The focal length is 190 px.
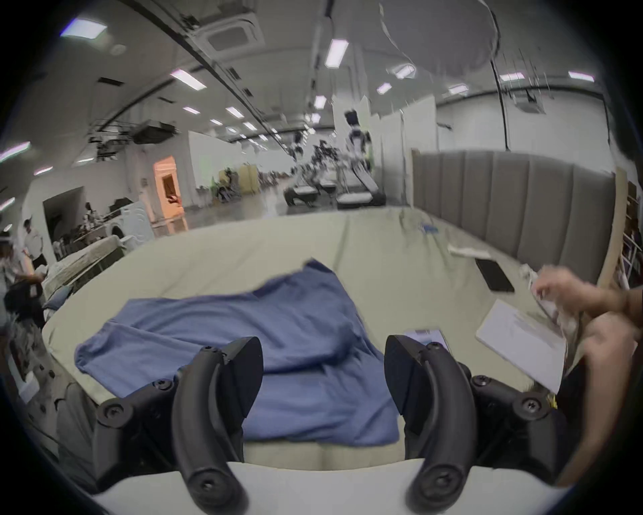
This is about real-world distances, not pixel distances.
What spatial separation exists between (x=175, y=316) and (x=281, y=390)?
297 millimetres

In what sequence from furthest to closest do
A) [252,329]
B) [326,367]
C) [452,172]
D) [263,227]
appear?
[263,227] > [452,172] > [252,329] > [326,367]

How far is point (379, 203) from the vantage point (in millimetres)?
2526

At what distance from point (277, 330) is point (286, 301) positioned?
78 millimetres

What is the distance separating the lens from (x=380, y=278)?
0.44 m

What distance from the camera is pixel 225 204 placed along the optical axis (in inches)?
241.60

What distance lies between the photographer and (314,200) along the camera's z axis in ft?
12.86

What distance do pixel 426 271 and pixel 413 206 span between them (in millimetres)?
841

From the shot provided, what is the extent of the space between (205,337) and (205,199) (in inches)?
307.87

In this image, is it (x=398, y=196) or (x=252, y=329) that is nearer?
(x=252, y=329)

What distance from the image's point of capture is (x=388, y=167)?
3.62 metres

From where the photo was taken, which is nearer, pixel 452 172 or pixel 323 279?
pixel 323 279

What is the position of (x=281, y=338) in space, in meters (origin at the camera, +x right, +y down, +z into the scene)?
(-0.063, 0.128, 0.283)

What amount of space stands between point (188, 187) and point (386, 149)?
6.91 m

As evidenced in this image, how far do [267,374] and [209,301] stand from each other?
0.802 feet

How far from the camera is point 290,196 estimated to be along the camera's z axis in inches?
151.53

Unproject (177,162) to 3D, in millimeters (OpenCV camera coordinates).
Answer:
(-5472, -3631, 5328)

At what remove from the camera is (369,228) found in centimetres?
78.1

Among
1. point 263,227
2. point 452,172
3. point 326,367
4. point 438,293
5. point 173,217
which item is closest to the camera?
point 326,367

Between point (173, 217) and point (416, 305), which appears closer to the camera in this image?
point (416, 305)

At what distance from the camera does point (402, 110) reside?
248.4 centimetres

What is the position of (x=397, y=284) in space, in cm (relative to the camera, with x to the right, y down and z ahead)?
(17.3, 6.0, 41.2)

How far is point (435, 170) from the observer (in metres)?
0.80
